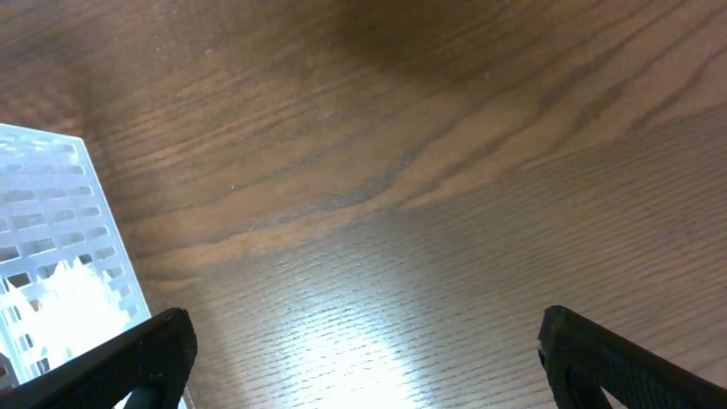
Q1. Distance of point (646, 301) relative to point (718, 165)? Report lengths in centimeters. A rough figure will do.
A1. ~9 centimeters

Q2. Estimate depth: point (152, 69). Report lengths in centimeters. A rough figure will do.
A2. ~23 centimeters

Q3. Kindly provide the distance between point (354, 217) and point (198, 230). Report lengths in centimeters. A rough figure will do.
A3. ~10 centimeters

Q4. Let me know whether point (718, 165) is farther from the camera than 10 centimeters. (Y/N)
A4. Y

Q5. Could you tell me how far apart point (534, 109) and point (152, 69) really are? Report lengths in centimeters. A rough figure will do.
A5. ~24 centimeters

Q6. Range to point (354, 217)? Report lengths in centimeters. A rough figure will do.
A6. ~23 centimeters

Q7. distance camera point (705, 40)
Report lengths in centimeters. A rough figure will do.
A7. ~21 centimeters

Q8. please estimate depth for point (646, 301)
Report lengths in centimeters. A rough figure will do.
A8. ~23 centimeters

